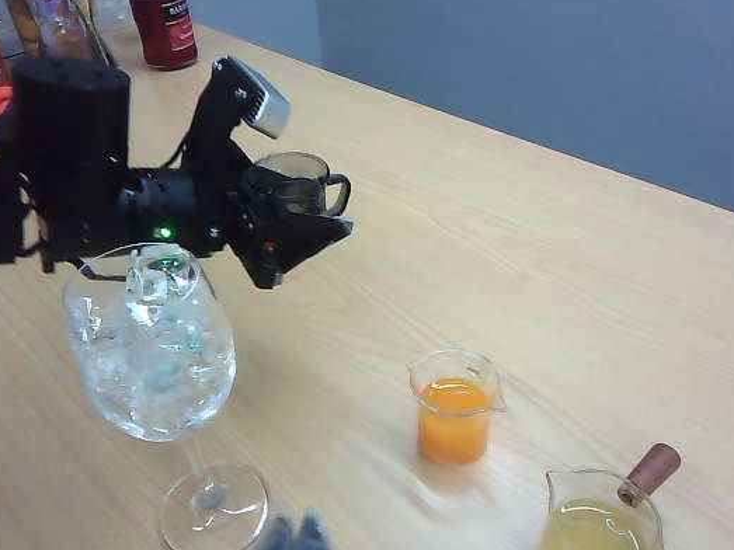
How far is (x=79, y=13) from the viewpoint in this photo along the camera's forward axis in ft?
3.22

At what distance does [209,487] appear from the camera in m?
0.44

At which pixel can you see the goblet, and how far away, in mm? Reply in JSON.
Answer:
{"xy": [160, 354], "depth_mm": 306}

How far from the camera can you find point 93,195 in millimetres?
361

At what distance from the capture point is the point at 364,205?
0.72m

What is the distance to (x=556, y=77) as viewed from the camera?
181.3 cm

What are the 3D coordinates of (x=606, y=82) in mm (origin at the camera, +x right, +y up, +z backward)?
(631, 508, -1702)

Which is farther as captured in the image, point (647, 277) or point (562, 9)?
point (562, 9)

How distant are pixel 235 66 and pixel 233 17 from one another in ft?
6.83

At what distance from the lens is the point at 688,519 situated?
0.41 metres

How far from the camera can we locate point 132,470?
1.500 ft

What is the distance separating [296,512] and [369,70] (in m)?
2.24

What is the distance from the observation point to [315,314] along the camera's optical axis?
58.0 centimetres

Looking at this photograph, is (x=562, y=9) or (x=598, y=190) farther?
(x=562, y=9)

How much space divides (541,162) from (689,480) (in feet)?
1.44

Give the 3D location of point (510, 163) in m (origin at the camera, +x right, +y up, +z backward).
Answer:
(0.173, 0.135, -0.778)

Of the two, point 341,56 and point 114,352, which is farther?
point 341,56

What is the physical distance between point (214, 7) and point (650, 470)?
2201 millimetres
